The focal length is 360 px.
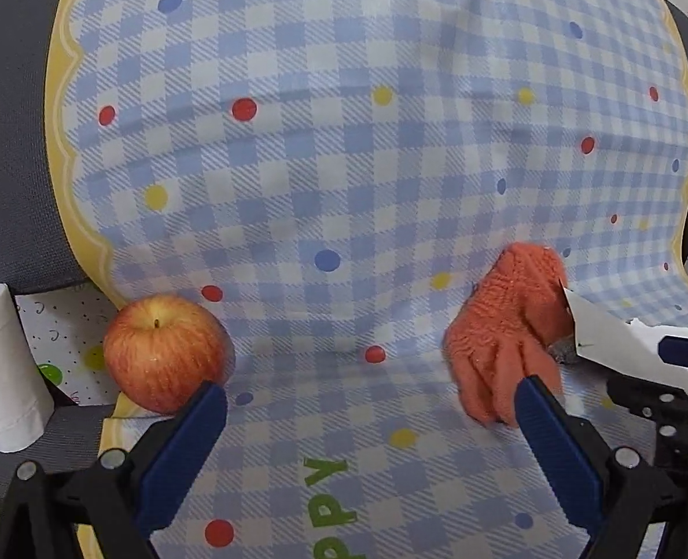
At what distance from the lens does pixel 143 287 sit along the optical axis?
21.1 cm

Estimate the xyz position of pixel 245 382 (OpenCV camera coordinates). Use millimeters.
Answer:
(-68, 70, 230)

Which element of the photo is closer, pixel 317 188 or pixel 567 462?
pixel 567 462

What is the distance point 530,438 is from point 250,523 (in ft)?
0.43

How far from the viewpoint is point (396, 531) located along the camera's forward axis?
4.92 inches

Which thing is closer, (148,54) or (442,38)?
(148,54)

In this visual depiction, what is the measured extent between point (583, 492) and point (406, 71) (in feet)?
0.64

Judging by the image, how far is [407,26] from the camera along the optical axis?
0.509 ft

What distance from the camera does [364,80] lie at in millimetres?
164

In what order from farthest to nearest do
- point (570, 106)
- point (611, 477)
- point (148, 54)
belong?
point (570, 106) → point (148, 54) → point (611, 477)

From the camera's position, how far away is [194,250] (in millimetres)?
202

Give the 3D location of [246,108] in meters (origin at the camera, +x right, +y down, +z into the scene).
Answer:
(-0.051, -0.087, 0.163)

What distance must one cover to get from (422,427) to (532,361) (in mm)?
77

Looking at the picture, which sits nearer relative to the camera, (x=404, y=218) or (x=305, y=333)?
(x=404, y=218)

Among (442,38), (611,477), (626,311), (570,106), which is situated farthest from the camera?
(626,311)

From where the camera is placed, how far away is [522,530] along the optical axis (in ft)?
0.36

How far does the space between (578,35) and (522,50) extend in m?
0.07

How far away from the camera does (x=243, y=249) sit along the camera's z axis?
0.21m

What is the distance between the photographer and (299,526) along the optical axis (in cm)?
13.4

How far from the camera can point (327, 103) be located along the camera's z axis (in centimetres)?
16.6

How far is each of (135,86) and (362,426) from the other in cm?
22.3

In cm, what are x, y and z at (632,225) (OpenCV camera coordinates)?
(28.2, -5.6, 26.4)

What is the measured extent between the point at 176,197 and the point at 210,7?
0.11 meters
